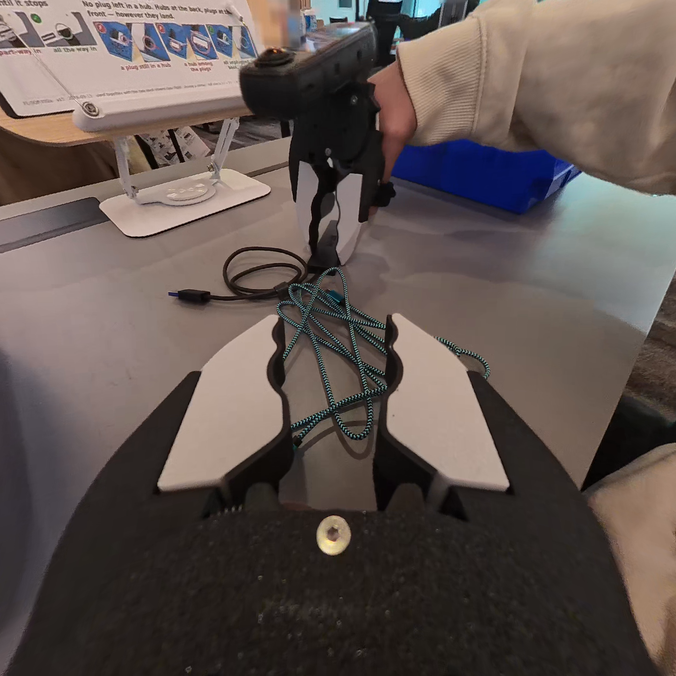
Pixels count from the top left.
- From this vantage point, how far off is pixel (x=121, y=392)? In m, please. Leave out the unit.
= 0.211
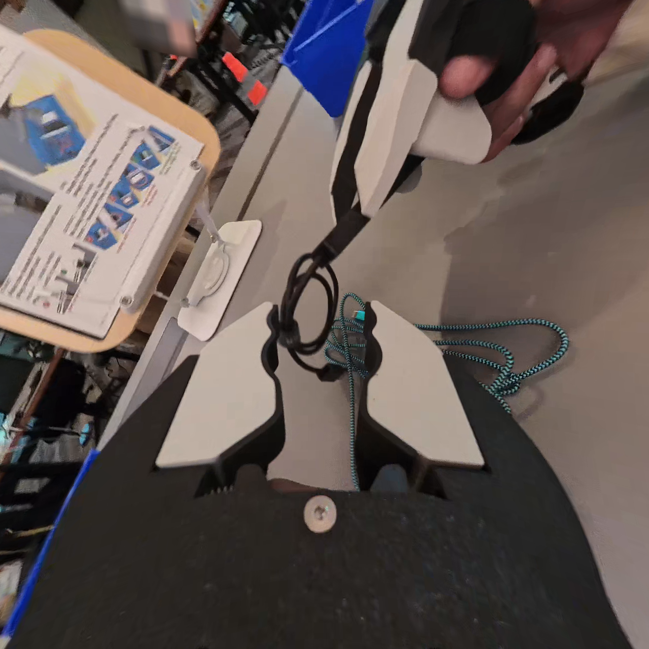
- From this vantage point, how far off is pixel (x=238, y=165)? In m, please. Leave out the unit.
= 0.639
